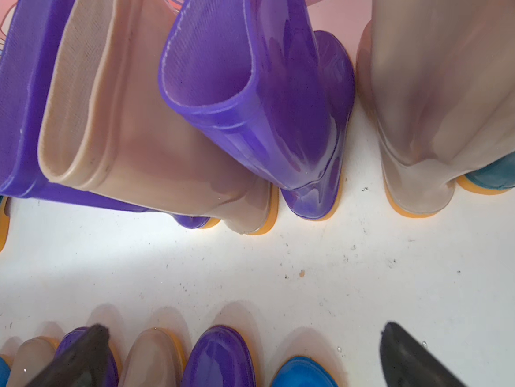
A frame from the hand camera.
**Question:** which way from the jaws is the beige boot at (120, 148) in the image, right or left?
**Answer:** left

**Question:** Given a maximum fingertip travel of 100 millimetres, is the purple boot at (258, 78) out of reach of the gripper? Yes or no?
**Answer:** no

**Question:** is the purple boot at (258, 78) down or up from the beige boot at (120, 148) in the frame
**Answer:** up

